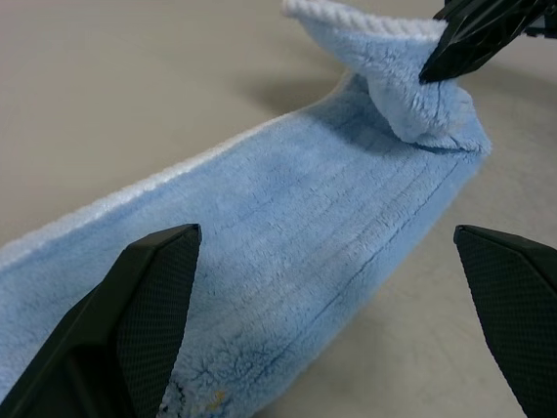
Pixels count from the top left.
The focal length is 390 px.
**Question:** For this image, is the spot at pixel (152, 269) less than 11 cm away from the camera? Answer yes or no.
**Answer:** Yes.

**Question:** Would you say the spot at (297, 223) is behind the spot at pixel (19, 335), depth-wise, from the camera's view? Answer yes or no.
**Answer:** Yes.

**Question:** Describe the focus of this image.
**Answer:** Slightly soft and a bit blurry.

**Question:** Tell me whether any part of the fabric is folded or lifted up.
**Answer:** Yes, the far end of the fabric is lifted and folded over.

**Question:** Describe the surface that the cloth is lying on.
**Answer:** The cloth is on a plain, smooth greyish-beige surface.

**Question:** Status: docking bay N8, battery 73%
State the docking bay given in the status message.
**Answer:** The docking bay is N8.

